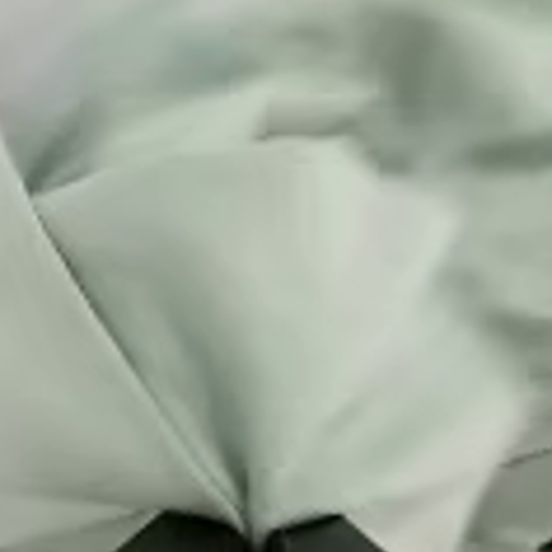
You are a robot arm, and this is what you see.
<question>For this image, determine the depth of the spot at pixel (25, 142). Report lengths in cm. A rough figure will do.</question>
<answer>roughly 27 centimeters</answer>
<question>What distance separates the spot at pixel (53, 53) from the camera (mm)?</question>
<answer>roughly 274 millimeters</answer>
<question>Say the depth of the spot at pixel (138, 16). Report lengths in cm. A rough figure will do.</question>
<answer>roughly 29 centimeters</answer>
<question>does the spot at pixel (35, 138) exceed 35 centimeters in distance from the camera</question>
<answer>no</answer>
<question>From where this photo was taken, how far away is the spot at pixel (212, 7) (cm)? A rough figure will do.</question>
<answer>roughly 30 centimeters</answer>
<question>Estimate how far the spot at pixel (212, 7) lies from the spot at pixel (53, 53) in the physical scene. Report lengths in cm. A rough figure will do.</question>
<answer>roughly 5 centimeters</answer>
